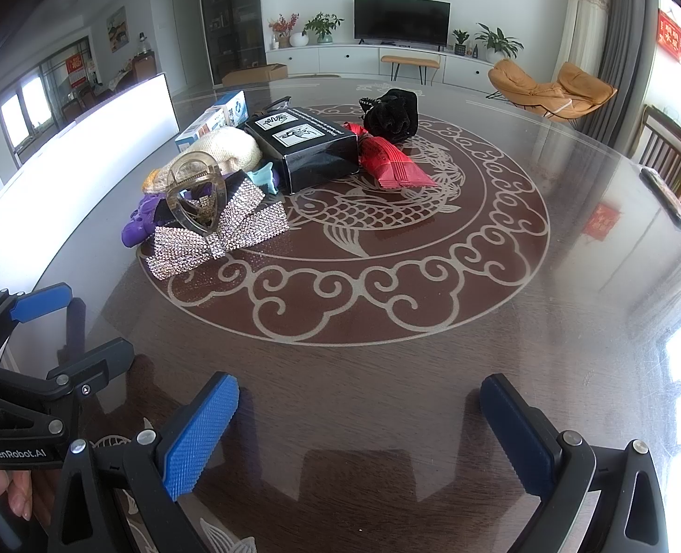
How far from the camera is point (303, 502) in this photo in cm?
8.3

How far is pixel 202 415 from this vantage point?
0.08 metres

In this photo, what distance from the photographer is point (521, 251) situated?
0.16m

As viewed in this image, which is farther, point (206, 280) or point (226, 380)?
point (206, 280)

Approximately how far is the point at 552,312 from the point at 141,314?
0.783 ft

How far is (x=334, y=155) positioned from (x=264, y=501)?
207 mm

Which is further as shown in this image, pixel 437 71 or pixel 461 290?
pixel 437 71

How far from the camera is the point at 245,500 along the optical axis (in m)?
0.08

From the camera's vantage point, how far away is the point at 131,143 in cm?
26.3

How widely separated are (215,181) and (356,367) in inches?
4.75

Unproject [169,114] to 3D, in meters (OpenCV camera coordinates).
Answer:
(-0.246, -0.233, 0.308)

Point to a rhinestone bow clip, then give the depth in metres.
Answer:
[213,234], 0.146 metres

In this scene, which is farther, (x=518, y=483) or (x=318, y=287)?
(x=318, y=287)

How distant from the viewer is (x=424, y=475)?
8.7 centimetres

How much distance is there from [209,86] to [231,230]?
3.98m

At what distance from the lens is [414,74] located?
2085 mm

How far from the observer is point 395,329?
12.9 centimetres

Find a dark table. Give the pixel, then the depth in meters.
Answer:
[399, 392], 0.111 meters

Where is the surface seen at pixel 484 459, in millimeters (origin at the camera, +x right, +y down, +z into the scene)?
(57, 73, 88)
